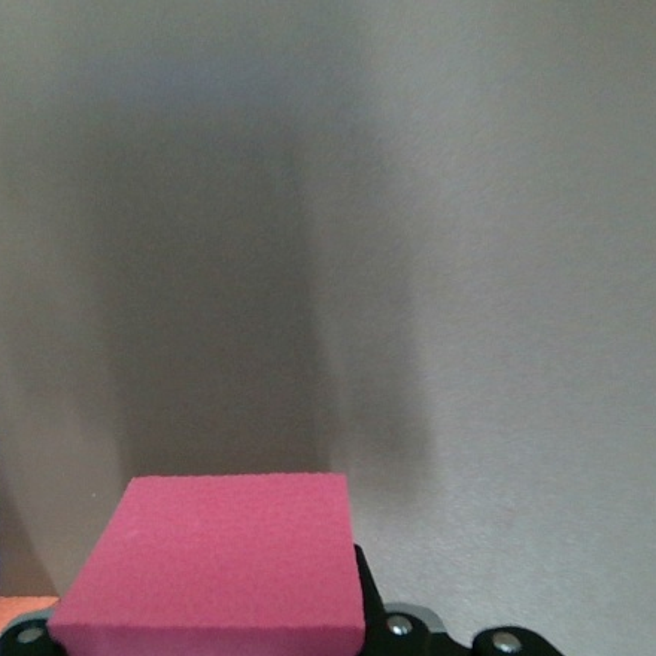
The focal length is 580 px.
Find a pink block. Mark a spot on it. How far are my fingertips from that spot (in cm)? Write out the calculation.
Where the fingertips would meet: at (235, 570), depth ≈ 16.4 cm
Pink block: at (215, 597), depth ≈ 10.8 cm
Ahead = object depth - fingertip depth = 10.8 - 16.4 = -5.6 cm
Right of the fingertips ≈ 0.0 cm
Down from the fingertips ≈ -1.5 cm
Total distance = √(ahead² + right² + down²) = √((-5.6)² + 0.0² + (-1.5)²) = 5.8 cm
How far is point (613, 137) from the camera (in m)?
0.18
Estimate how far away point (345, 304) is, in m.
0.19
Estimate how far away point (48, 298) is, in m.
0.21
